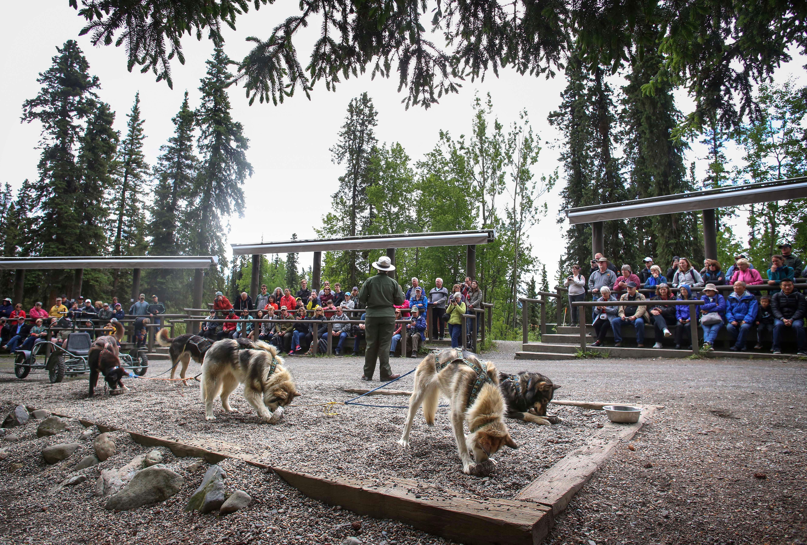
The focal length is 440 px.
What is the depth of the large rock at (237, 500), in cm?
283.4
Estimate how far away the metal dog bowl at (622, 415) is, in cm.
423.0
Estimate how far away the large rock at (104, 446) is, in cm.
410.4
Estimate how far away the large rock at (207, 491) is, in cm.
296.1
